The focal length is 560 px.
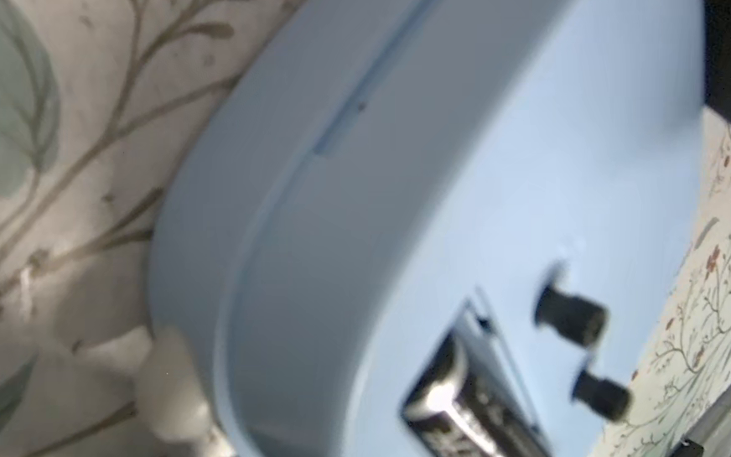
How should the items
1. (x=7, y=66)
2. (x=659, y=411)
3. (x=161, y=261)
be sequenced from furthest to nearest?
(x=659, y=411) > (x=161, y=261) > (x=7, y=66)

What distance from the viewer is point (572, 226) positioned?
0.292ft

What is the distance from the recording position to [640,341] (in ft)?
0.424

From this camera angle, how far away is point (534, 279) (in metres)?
0.085

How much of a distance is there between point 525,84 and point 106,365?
64 mm

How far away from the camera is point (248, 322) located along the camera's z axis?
0.225ft

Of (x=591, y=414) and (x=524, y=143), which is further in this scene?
(x=591, y=414)

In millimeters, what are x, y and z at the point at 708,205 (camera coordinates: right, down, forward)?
(151, -13, 317)

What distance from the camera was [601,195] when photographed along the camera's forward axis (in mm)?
93

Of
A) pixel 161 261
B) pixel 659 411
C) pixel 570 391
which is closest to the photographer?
pixel 161 261

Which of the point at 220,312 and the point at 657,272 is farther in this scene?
the point at 657,272

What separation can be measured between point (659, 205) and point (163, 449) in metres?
0.093

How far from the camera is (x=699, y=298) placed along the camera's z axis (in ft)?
1.190

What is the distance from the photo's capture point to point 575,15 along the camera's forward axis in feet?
0.238

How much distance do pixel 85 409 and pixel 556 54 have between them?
75mm

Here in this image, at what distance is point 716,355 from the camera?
1.482 feet

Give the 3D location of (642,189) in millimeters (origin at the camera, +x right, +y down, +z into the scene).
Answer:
(41, -6, 105)

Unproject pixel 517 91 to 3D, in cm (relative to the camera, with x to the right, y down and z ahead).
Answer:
(1.6, -1.4, 6.8)

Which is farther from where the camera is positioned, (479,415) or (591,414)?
(591,414)

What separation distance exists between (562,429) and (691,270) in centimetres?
25.5

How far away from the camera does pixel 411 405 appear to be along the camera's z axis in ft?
0.236

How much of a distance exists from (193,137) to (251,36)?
1.6 centimetres

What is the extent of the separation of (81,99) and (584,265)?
7.5 centimetres
